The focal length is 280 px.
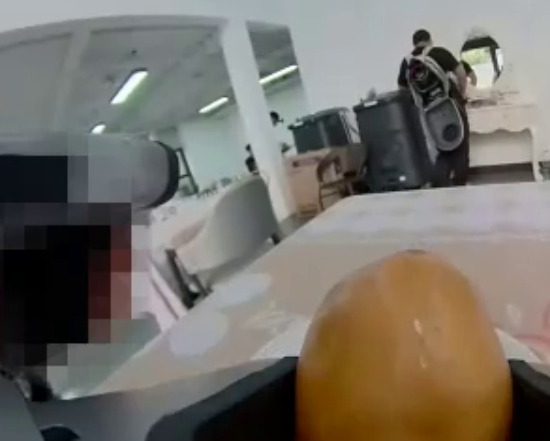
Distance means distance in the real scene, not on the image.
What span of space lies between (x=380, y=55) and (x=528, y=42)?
4.992ft

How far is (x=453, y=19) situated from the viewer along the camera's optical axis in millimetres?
2003

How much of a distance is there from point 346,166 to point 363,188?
1.077ft

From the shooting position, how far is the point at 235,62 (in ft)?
9.529

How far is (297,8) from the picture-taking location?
3.073m

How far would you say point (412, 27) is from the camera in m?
2.303

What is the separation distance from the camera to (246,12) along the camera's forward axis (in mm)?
2846

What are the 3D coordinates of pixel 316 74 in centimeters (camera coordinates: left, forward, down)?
(-39.8, 324.3, -176.5)

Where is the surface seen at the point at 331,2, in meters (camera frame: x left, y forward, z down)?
(-0.435, 2.773, -2.469)

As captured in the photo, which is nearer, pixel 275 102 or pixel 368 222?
pixel 368 222

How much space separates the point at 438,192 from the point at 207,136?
294.09 inches

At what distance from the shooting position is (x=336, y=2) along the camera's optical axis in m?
2.727

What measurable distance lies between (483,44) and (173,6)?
2.865m

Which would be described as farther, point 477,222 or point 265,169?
point 265,169

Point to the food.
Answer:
(402, 383)

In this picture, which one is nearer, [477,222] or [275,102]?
[477,222]

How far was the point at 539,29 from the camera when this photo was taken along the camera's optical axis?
58.22 inches

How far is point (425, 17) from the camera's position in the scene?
2179 millimetres
